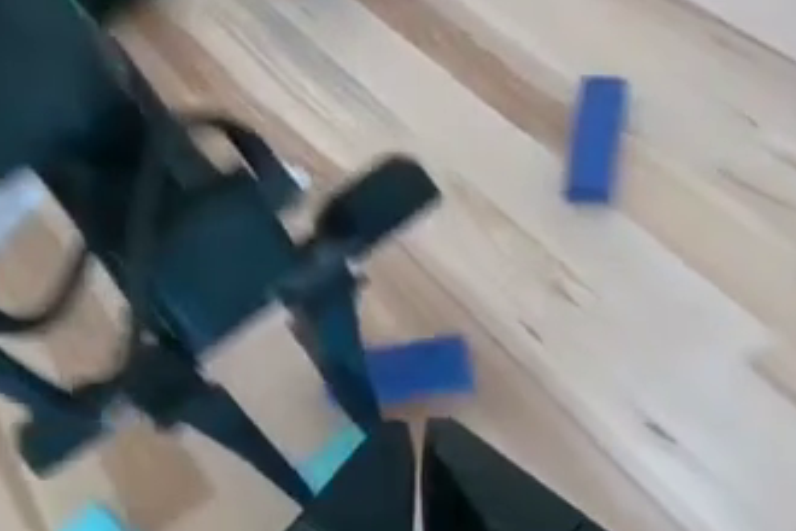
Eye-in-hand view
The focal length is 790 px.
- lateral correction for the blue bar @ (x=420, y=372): right
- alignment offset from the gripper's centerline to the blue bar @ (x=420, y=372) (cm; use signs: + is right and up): (2.9, -10.8)
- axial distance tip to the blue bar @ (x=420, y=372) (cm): 26.7
